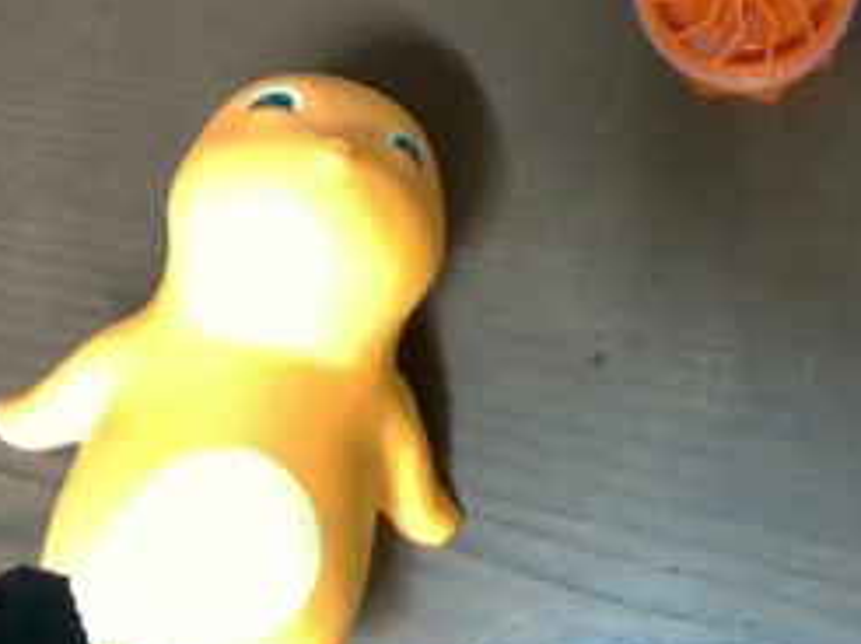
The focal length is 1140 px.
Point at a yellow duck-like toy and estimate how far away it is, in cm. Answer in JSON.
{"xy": [232, 404], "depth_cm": 22.8}
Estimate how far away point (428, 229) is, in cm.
24.5
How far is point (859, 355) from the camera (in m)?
0.270
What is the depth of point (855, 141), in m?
0.277
